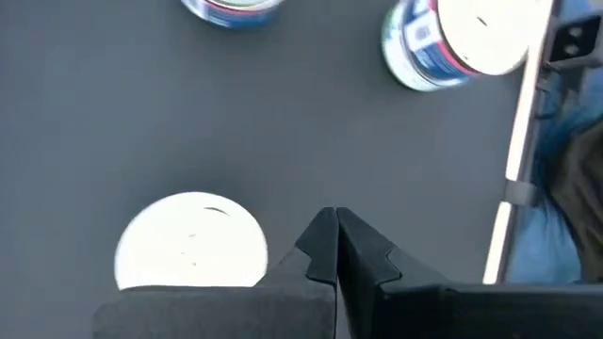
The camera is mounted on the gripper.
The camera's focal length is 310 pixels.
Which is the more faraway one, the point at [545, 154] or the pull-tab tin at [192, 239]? The point at [545, 154] lies farther out.
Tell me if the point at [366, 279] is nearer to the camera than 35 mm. No
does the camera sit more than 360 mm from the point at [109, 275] No
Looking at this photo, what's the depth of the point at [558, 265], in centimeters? The depth is 36.2 cm.
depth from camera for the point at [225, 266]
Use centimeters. Somewhere near 19.1 cm.
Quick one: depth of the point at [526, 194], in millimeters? I'd estimate 333 mm.
